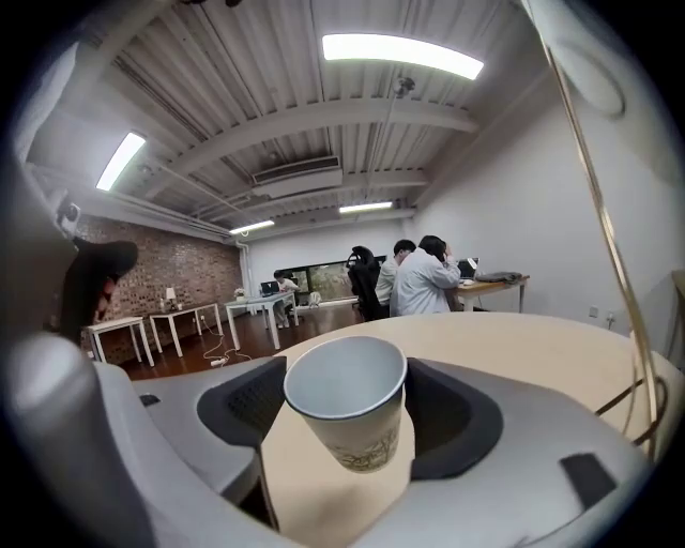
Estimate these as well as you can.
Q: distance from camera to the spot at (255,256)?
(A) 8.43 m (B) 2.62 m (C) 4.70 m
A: C
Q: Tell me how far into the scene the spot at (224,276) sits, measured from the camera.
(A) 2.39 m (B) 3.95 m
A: B
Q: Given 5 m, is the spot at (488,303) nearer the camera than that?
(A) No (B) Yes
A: B
